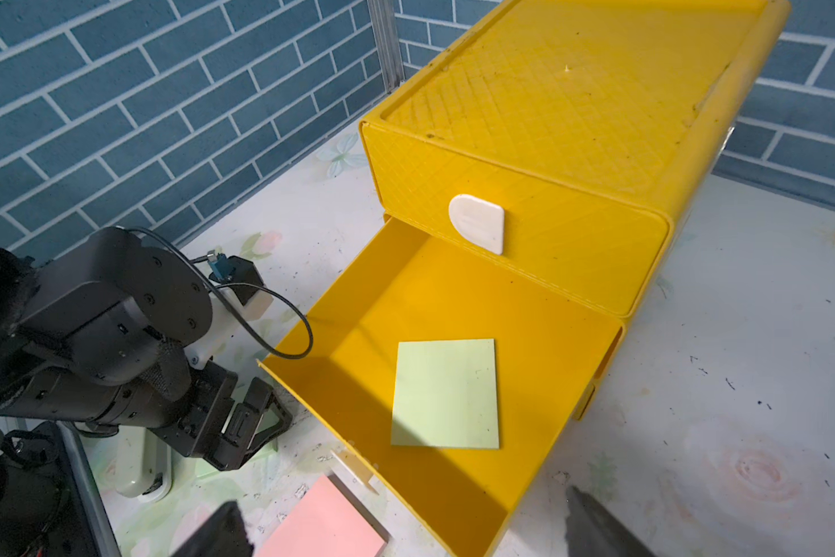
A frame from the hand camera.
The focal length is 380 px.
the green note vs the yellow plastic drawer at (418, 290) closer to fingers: The green note
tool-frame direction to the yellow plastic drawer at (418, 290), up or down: Down
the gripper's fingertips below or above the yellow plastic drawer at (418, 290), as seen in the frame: Below
